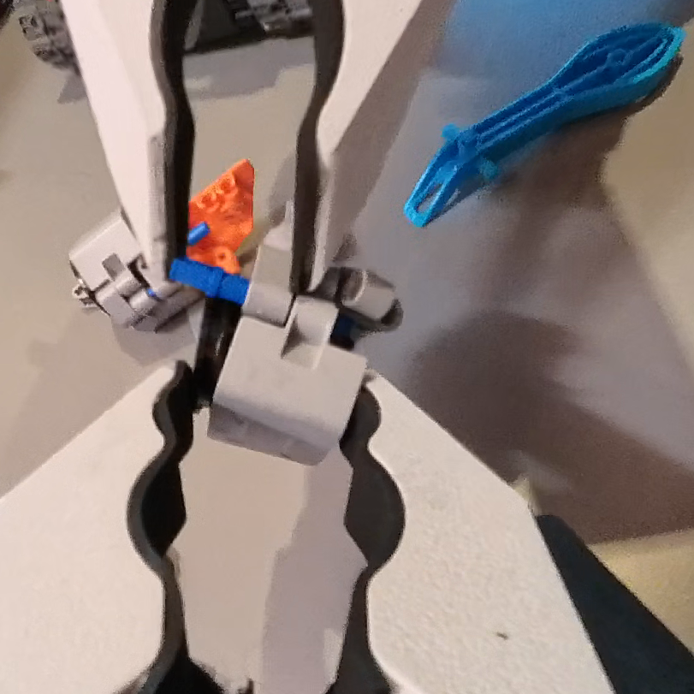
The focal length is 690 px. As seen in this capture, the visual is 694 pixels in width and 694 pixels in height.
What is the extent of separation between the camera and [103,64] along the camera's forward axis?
11.0cm

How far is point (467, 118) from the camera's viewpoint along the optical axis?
0.263 metres

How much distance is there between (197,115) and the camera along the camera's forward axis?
31.0 centimetres

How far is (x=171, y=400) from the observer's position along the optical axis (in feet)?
0.376

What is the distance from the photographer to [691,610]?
6.43 inches

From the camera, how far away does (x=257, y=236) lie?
0.264 meters

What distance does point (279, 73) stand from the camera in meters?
0.307
